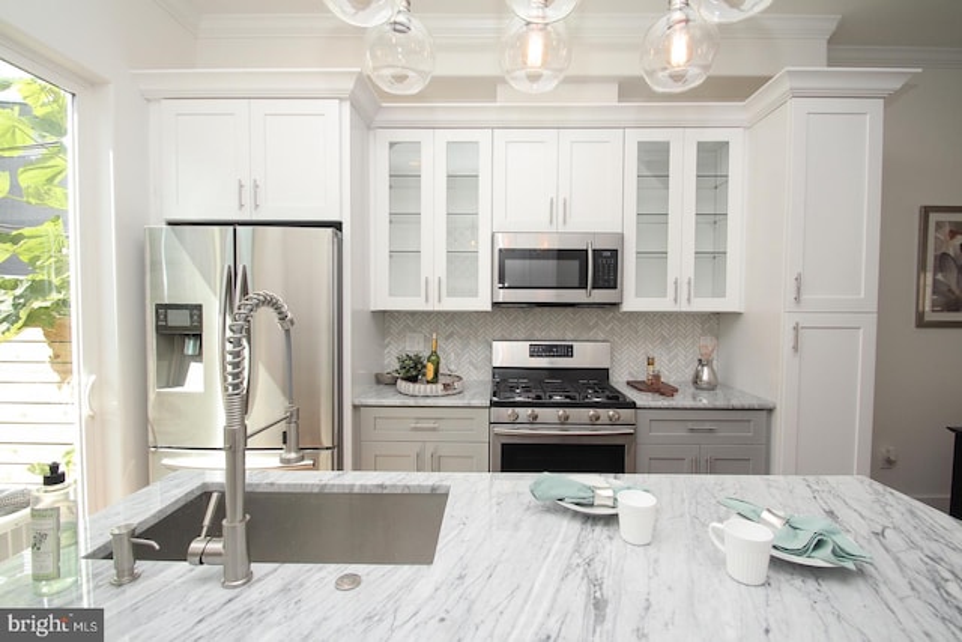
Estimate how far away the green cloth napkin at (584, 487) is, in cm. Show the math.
Edges: (533, 479), (637, 488)
True span ≈ 25.3 cm
Span in the image = √((637 - 533)² + (488 - 479)²) = 104 px
Focal length ≈ 470 px
Distance from the camera = focal length × true span / span in the image = 470 × 25.3 / 104 = 114.3 cm
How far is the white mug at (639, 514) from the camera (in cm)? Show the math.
Edges: (637, 488), (637, 546)
True span ≈ 11.8 cm
Span in the image = 546 - 488 = 58 px
Distance from the camera = focal length × true span / span in the image = 470 × 11.8 / 58 = 95.6 cm
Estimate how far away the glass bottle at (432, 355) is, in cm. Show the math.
Edges: (434, 333), (431, 383)
True span ≈ 28.8 cm
Span in the image = √((434 - 431)² + (383 - 333)²) = 50 px
Distance from the camera = focal length × true span / span in the image = 470 × 28.8 / 50 = 270.7 cm
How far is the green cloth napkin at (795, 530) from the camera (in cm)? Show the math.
Edges: (723, 498), (868, 560)
True span ≈ 30.1 cm
Span in the image = √((868 - 723)² + (560 - 498)²) = 158 px
Distance from the camera = focal length × true span / span in the image = 470 × 30.1 / 158 = 89.5 cm
